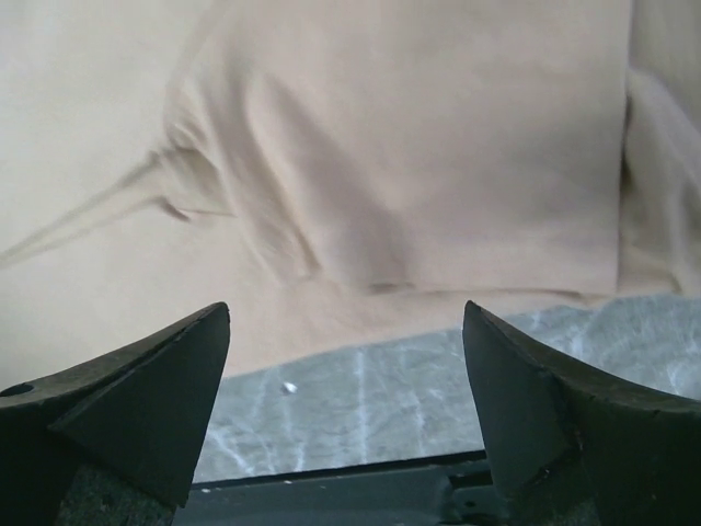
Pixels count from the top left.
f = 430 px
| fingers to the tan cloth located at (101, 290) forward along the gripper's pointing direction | 74 mm |
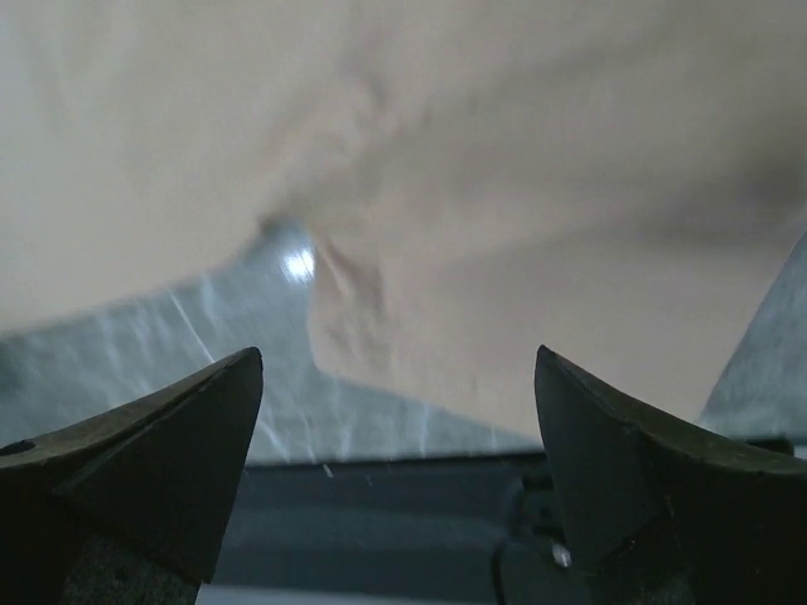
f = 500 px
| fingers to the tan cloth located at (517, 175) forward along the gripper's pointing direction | 79 mm |
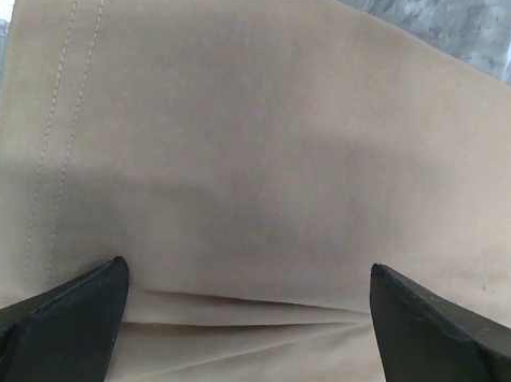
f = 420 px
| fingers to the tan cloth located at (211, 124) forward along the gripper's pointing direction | 37 mm |
